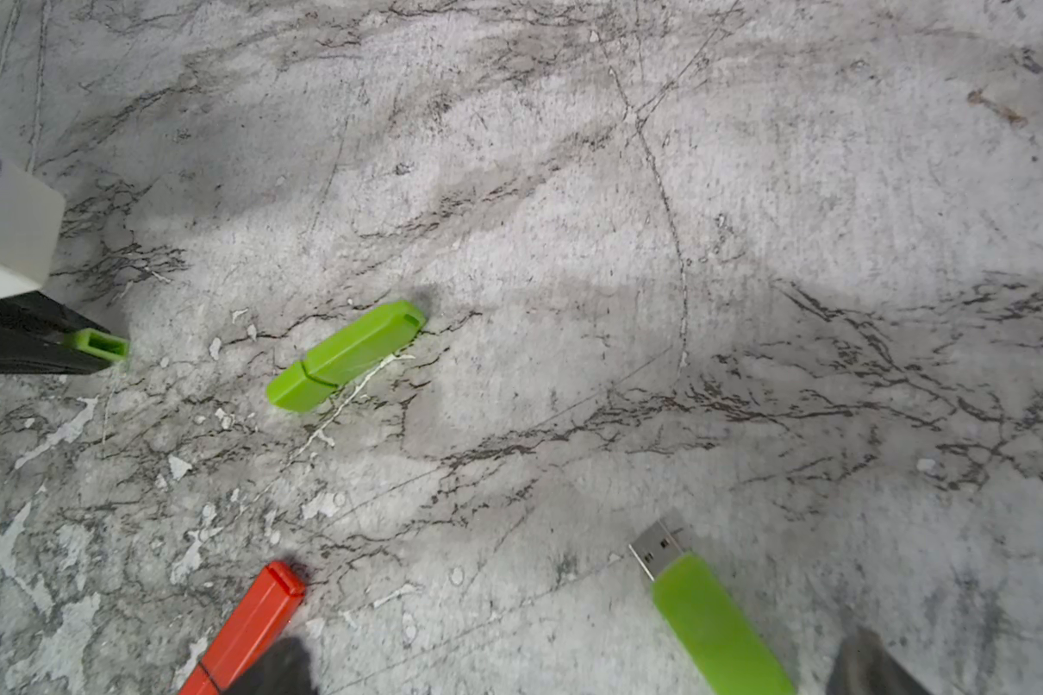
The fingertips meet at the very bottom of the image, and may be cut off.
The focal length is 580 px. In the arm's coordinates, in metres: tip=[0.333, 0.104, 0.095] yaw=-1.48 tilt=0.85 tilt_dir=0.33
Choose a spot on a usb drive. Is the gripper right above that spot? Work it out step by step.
Usb drive: at (735, 661)
Spot straight below the gripper: (655, 631)
Offset right in the image: about 0.023 m
Offset up in the image: about -0.006 m
Image right, in the arm's axes = (cos(yaw), sin(yaw)) = (cos(-1.48), sin(-1.48)) = (0.091, -0.996)
Image up, in the arm's axes = (-sin(yaw), cos(yaw)) = (0.996, 0.091)
Move = offset right * image right + offset up * image up = 0.023 * (0.091, -0.996) + (-0.006) * (0.996, 0.091) = (-0.004, -0.023) m
New position = tip + move = (0.333, 0.104) + (-0.004, -0.023) = (0.329, 0.081) m
Distance to move = sqrt((-0.004)^2 + (-0.023)^2) = 0.023 m
Lined up (within 0.02 m)? 0.023 >= 0.02, so no
